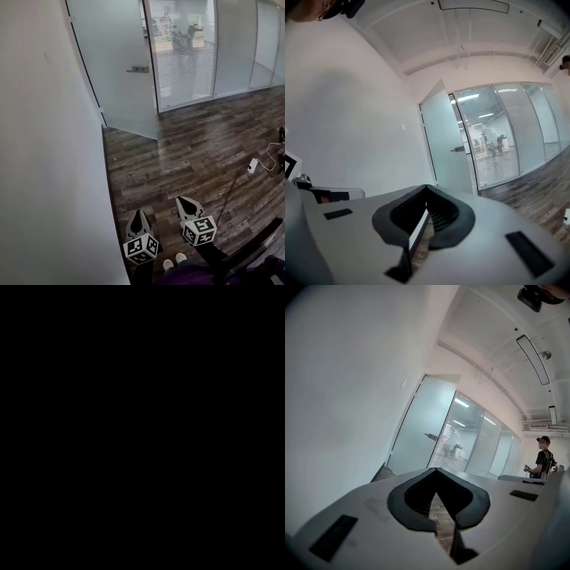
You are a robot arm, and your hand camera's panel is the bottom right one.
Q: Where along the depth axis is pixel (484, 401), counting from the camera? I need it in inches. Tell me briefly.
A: Measured from the camera, pixel (484, 401) is 82.0 inches away.
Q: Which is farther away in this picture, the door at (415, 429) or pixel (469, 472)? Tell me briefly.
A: Between the door at (415, 429) and pixel (469, 472), the more distant from the lens is pixel (469, 472).
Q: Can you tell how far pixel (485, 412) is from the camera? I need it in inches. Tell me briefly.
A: Pixel (485, 412) has a depth from the camera of 82.8 inches.
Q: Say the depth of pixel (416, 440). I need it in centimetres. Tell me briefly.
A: Pixel (416, 440) sits 144.6 centimetres from the camera.
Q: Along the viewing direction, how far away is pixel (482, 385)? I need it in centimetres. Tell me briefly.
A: The camera sees pixel (482, 385) at a depth of 205.6 centimetres.
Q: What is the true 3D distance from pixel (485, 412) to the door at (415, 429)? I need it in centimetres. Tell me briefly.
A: The distance separating pixel (485, 412) and the door at (415, 429) is roughly 205.1 centimetres.
